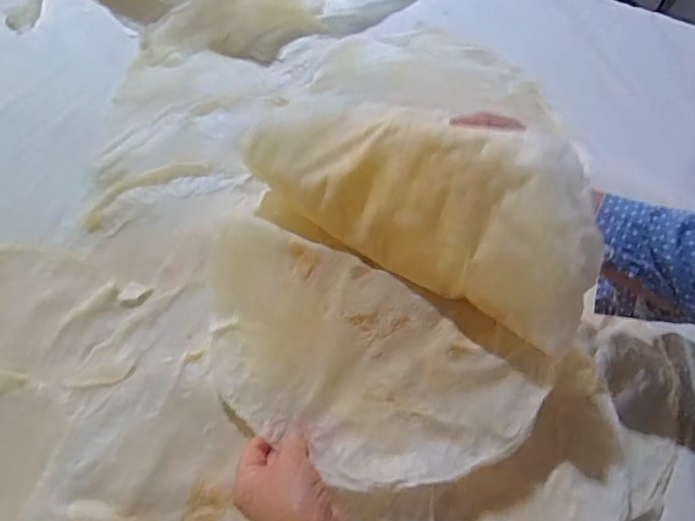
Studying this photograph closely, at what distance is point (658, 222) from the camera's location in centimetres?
36.8

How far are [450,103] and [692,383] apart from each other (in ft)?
1.375

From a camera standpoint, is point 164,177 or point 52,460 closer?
point 52,460

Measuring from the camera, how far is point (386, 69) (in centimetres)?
63.5

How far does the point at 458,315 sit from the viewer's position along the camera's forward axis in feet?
1.460

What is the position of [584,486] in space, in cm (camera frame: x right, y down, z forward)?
(20.5, 19.6, 40.1)

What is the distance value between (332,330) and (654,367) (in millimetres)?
315

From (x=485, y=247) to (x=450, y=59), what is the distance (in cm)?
38.3

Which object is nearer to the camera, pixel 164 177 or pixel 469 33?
pixel 164 177

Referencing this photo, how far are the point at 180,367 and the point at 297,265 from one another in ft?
0.478

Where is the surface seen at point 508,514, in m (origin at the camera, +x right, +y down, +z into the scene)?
(0.139, 0.220, 0.404)

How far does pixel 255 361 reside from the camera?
18.12 inches

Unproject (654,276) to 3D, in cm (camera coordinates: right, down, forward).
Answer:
(24.1, 1.2, 36.6)

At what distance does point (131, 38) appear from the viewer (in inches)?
26.54

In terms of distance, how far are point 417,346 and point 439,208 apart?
128 millimetres

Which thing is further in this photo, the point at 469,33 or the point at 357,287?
the point at 469,33

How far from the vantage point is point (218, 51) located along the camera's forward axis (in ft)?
2.139

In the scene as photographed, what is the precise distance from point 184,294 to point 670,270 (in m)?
0.440

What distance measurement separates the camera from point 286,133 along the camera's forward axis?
0.467 metres

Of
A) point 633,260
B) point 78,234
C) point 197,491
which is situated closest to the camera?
point 633,260

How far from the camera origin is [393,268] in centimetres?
44.8

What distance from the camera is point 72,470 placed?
0.440 metres

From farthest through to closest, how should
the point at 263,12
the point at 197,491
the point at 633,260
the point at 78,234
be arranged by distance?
1. the point at 263,12
2. the point at 78,234
3. the point at 197,491
4. the point at 633,260
